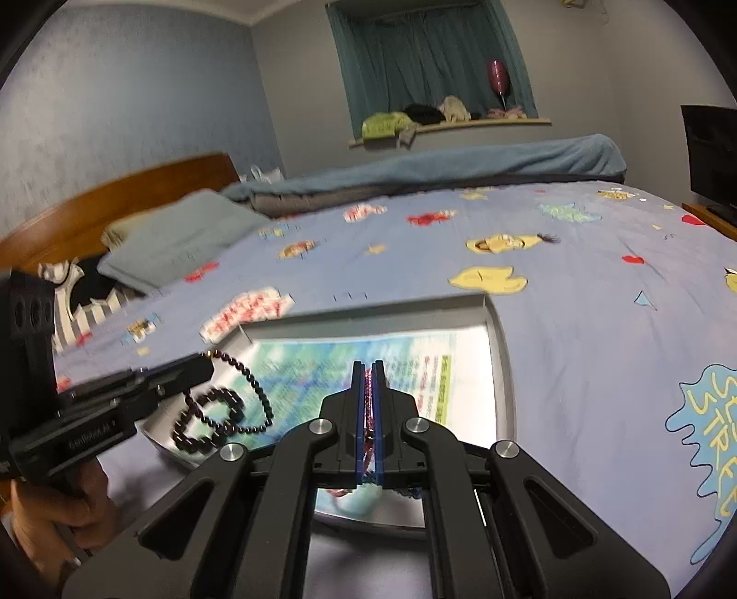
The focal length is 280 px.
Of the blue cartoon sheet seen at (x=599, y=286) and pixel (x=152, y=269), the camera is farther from pixel (x=152, y=269).
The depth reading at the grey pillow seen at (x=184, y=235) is 88.3 centimetres.
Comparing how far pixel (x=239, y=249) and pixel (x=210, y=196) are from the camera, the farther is pixel (x=210, y=196).
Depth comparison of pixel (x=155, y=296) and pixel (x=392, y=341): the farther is pixel (x=155, y=296).
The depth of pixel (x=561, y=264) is 30.8 centimetres.
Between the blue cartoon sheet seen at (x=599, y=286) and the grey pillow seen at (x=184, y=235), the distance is 116.1 centimetres.
